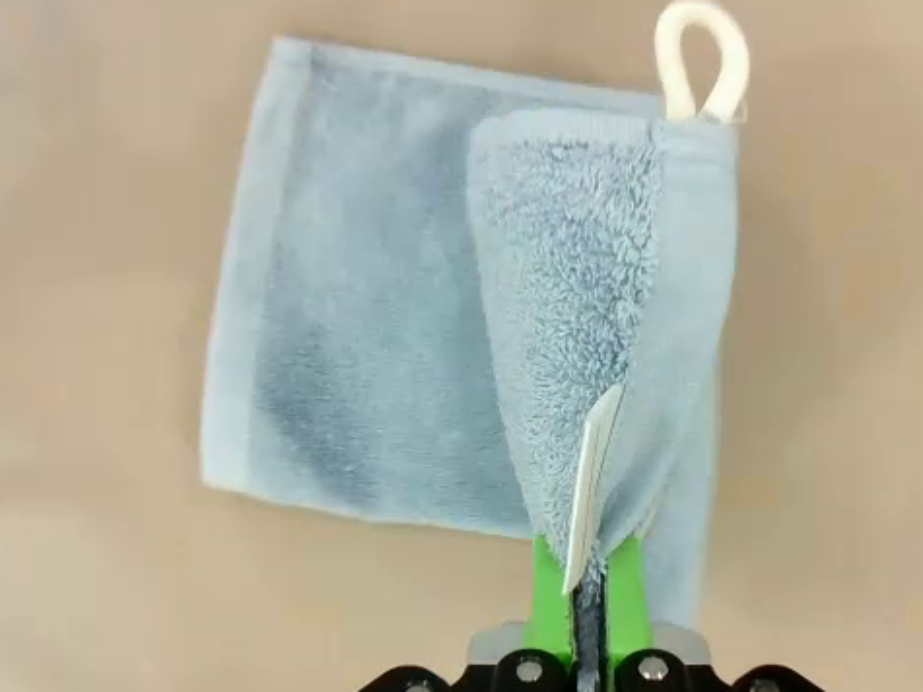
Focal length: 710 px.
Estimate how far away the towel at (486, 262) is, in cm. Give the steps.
True size ≈ 18.0 cm
Edge pixels: (445, 526), (516, 77)
Apparent size = √((516 - 445)² + (526 - 77)²) = 455 px
Distance = focal length × true size / apparent size = 710 × 18.0 / 455 = 28.1 cm
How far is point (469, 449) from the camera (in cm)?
27.7
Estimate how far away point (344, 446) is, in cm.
27.2
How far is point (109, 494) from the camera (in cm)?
26.9
